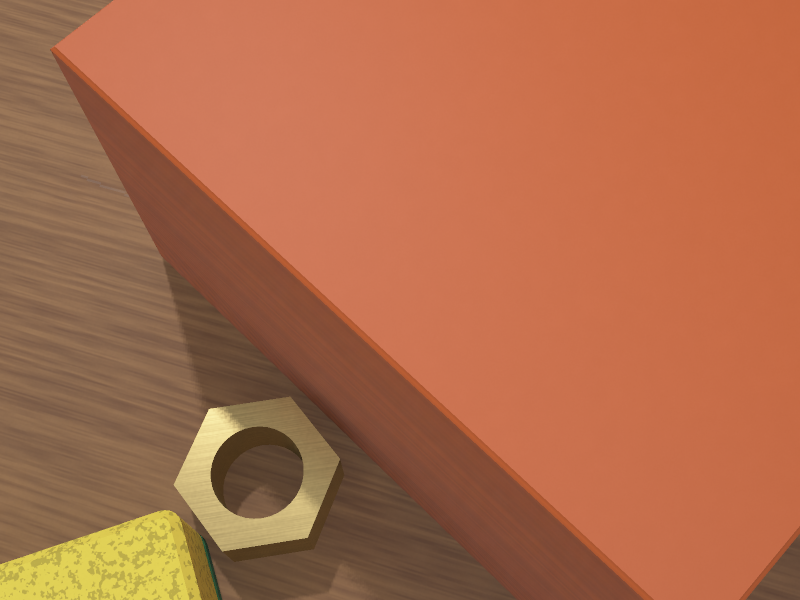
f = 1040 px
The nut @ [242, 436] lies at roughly 24 cm from the camera.
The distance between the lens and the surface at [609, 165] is 17 cm.
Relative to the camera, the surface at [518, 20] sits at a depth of 18 cm.
